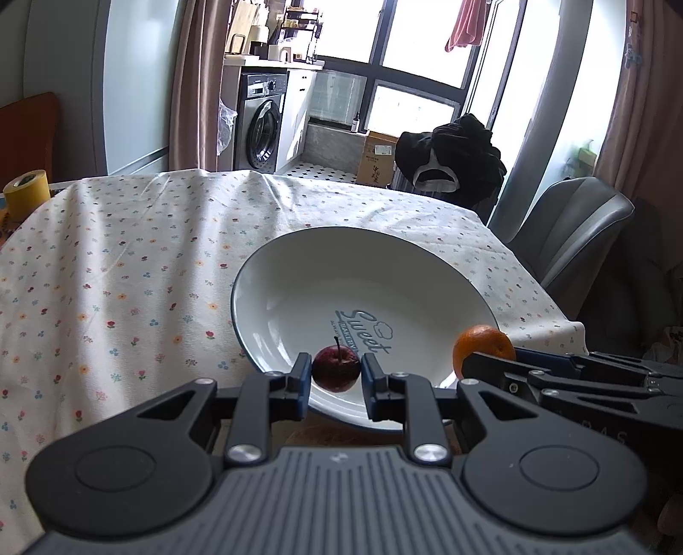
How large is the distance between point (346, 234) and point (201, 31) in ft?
3.533

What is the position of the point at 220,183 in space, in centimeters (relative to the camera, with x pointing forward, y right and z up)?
(40.5, -16.1, 14.1)

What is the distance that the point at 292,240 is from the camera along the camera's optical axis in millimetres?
274

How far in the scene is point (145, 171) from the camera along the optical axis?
0.905m

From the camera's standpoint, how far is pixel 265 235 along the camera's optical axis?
0.337 metres

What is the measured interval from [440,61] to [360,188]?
2.463 metres

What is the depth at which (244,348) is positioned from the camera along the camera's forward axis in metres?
0.174

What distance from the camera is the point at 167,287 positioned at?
0.250m

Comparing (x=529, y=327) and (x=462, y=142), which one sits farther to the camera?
(x=462, y=142)

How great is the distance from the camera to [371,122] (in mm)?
2582

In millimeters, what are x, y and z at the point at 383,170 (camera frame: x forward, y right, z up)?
(2338, 360, 884)

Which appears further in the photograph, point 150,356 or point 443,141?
point 443,141

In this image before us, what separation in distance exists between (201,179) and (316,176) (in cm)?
216.7

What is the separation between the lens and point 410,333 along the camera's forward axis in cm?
25.9

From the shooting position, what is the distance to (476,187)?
109.4 cm

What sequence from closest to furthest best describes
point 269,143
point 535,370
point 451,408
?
point 451,408
point 535,370
point 269,143

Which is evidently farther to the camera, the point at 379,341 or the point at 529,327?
the point at 529,327

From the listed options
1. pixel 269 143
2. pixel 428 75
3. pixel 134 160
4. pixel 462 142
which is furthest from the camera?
pixel 428 75

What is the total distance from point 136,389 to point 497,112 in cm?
206.3

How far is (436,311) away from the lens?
27.5 cm

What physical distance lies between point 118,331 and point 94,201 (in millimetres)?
260

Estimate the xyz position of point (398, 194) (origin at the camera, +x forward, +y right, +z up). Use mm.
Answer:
(516, 103, 152)

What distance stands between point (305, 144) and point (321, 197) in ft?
8.330
